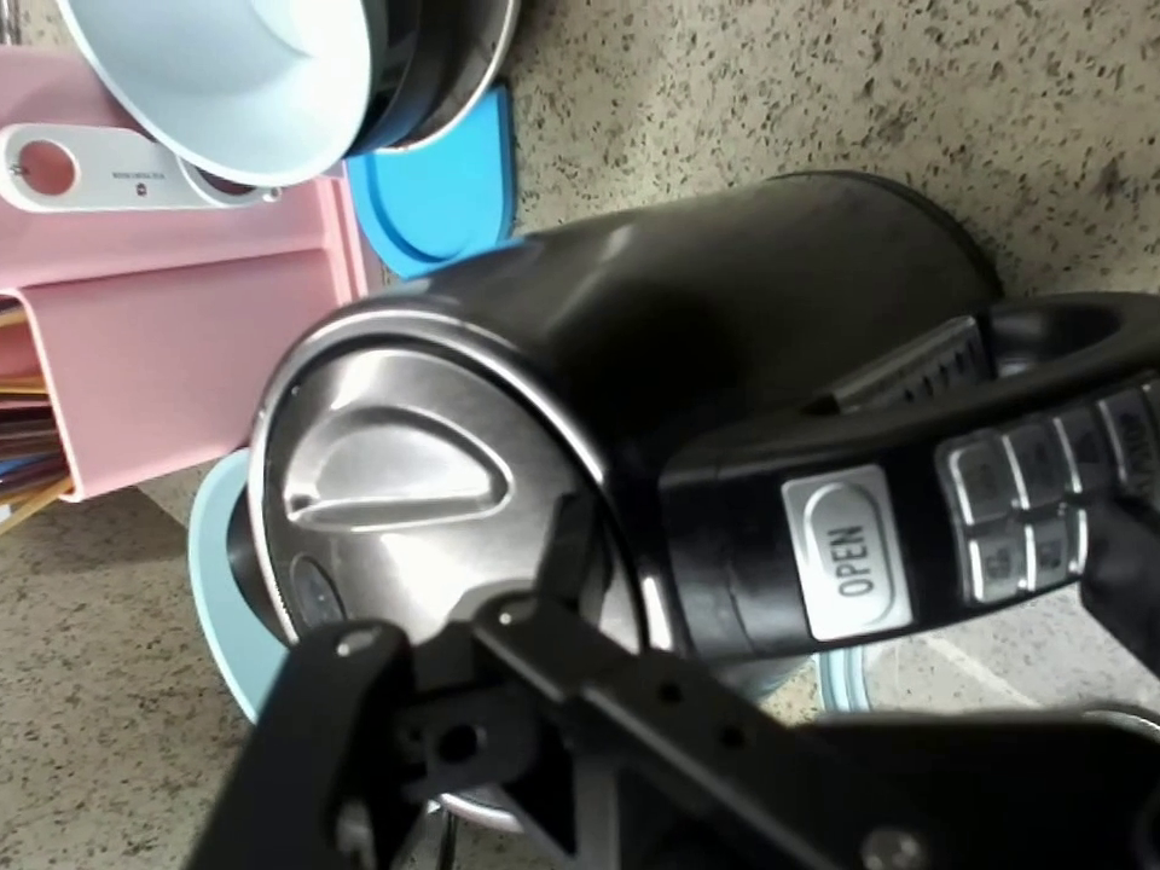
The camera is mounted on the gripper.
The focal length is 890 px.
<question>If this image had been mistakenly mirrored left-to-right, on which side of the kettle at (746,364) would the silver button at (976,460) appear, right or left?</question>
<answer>left</answer>
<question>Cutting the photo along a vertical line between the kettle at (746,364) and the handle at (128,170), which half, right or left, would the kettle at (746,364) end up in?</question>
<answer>right</answer>
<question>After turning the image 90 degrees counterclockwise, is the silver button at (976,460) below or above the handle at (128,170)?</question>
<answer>above</answer>
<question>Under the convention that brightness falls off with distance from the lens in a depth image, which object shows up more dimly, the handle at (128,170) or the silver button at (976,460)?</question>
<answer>the handle</answer>
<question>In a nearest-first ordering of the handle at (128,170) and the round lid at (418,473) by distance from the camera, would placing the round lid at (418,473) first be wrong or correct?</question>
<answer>correct</answer>
